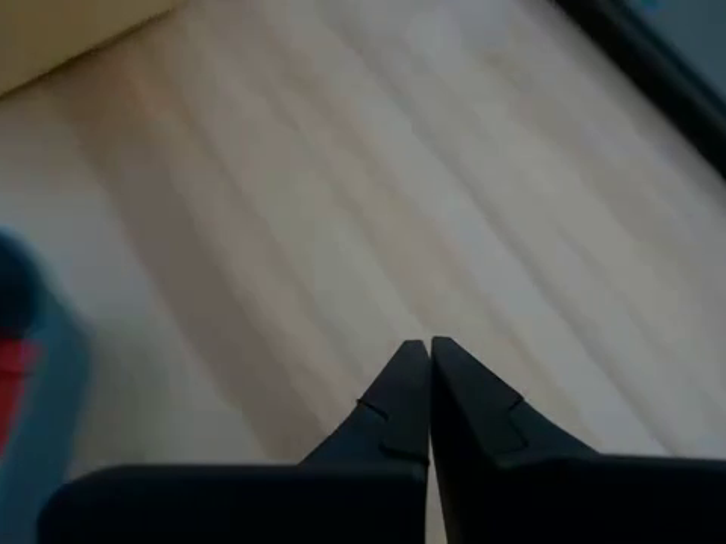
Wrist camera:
Input: How far does pixel (8, 322) lie from the point of view of this shot? Measure in mm.
Output: roughly 174 millimetres
Input: How far does pixel (330, 295) lie from the point of view of this shot? Measure in mm.
Output: roughly 210 millimetres
Input: How far does pixel (380, 91) lie from the point of view of this shot? Measure in mm.
Output: roughly 255 millimetres
Input: How far does pixel (206, 56) lie from the point of view of this shot? Measure in mm.
Output: roughly 249 millimetres
Input: How far does pixel (572, 141) lie from the point of view of this shot? Measure in mm.
Output: roughly 259 millimetres
Input: How far does pixel (89, 340) lie from the point of view of this shot? Measure in mm.
Output: roughly 186 millimetres
Input: What is the direct line distance between pixel (330, 295) and pixel (206, 56)? Measure in mm.
Output: roughly 142 millimetres
